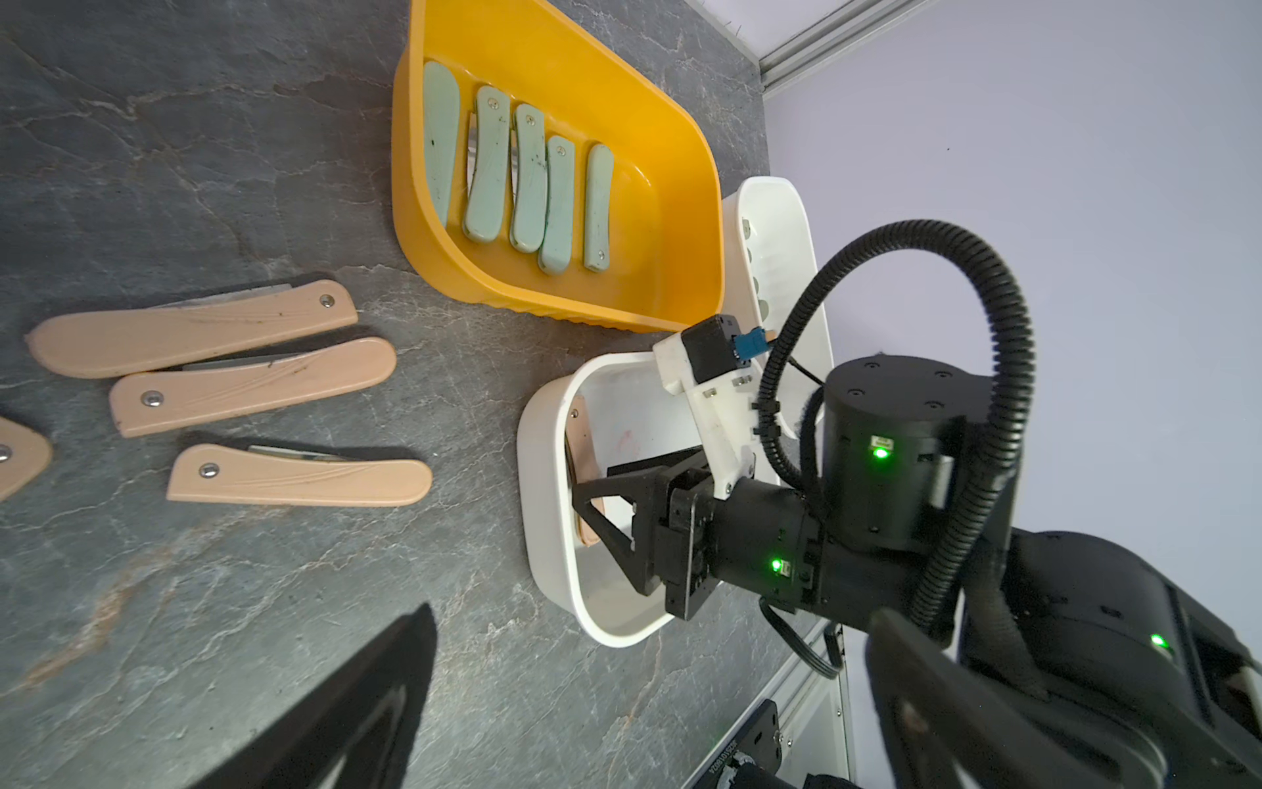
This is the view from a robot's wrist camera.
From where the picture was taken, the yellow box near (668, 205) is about 392 mm away.
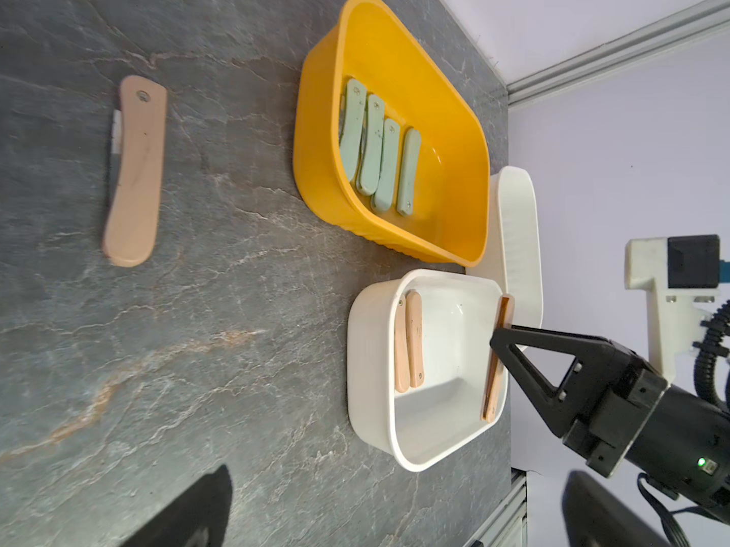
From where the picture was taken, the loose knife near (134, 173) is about 187 mm away.
